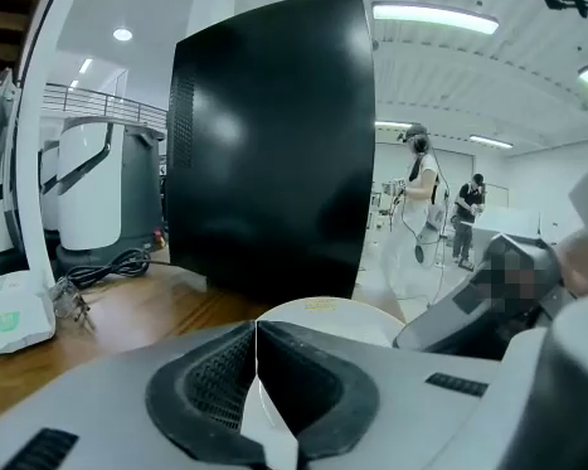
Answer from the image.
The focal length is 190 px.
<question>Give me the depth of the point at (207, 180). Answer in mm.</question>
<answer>305 millimetres</answer>
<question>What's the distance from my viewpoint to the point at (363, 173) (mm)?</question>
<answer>266 millimetres</answer>
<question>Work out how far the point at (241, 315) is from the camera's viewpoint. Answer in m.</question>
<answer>0.281 metres</answer>
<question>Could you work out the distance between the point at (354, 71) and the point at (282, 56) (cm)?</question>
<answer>12.0 centimetres</answer>
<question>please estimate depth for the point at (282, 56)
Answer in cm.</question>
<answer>24.5 centimetres</answer>
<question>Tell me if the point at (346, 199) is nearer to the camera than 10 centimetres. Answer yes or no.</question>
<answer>no</answer>
